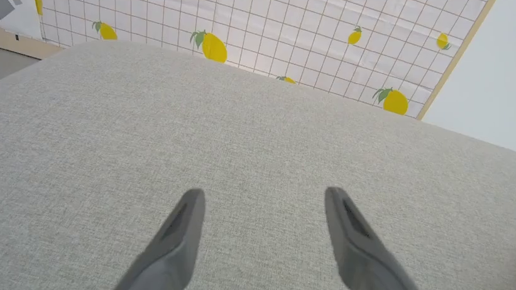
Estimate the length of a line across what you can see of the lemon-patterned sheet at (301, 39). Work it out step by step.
True size ~ 125.1 cm
Edges: (44, 39), (463, 39)
Size in the image = 463 - 44 = 419 px
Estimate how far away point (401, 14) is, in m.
0.797
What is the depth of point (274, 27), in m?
0.857
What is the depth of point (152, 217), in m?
0.208
